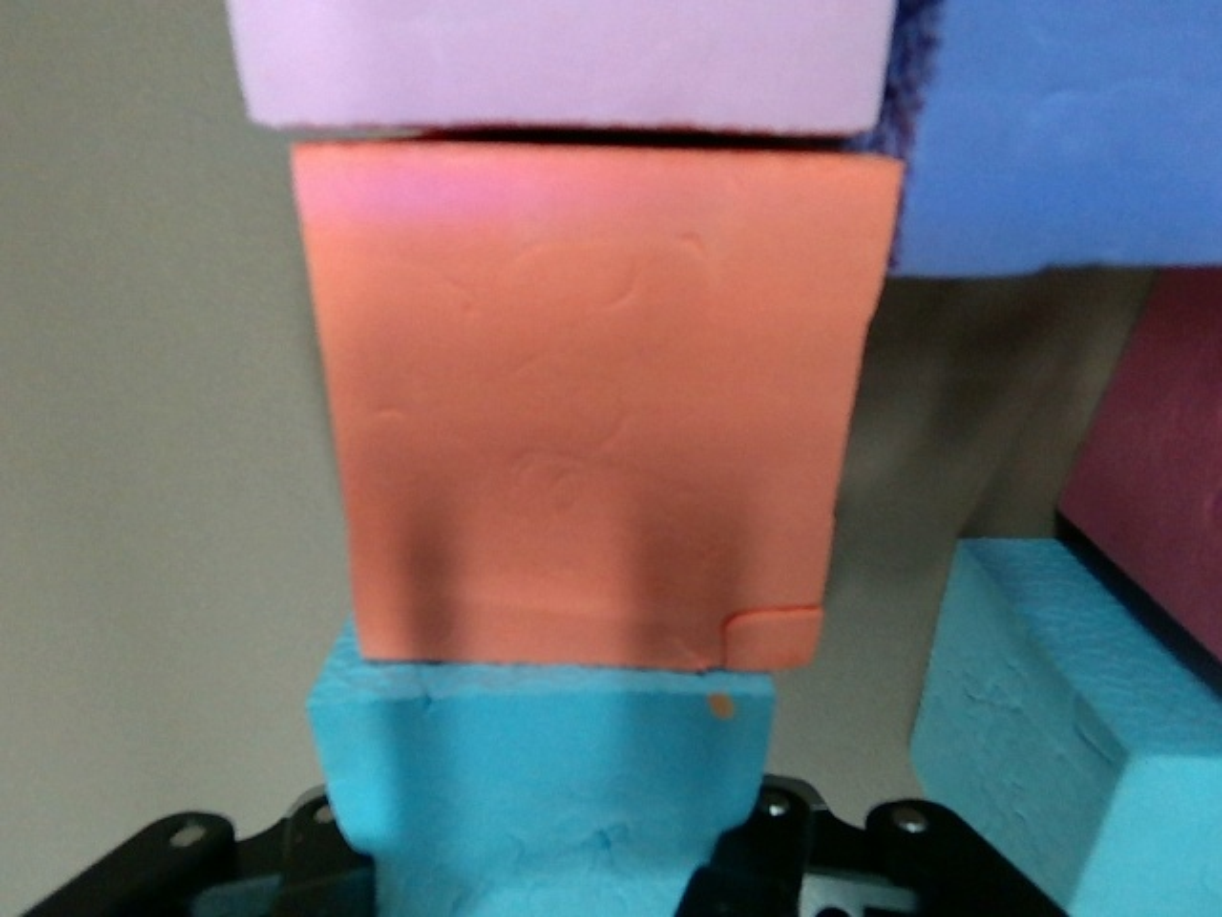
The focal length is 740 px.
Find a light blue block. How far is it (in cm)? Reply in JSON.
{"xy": [556, 765], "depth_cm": 9.7}
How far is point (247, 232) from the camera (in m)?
0.133
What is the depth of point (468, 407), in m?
0.077
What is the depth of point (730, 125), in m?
0.067
